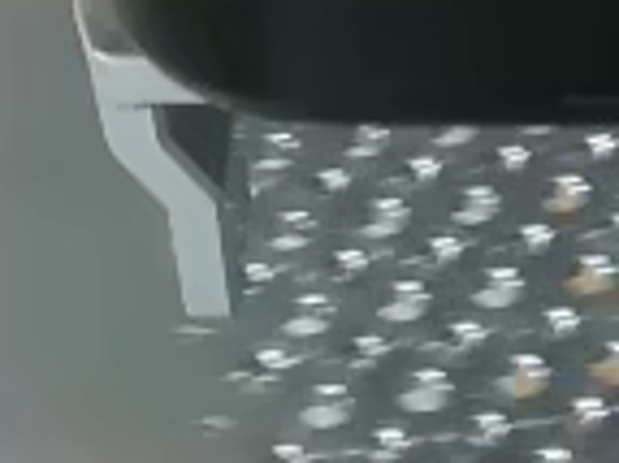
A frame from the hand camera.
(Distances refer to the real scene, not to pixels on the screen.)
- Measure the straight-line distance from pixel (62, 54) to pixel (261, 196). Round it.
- Approximately 6 cm.
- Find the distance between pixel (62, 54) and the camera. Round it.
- Approximately 30 cm.
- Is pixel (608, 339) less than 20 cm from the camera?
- No.
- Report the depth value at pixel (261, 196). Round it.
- Approximately 28 cm.
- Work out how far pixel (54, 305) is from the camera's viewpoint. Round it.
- Approximately 27 cm.
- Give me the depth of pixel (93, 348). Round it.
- Approximately 26 cm.
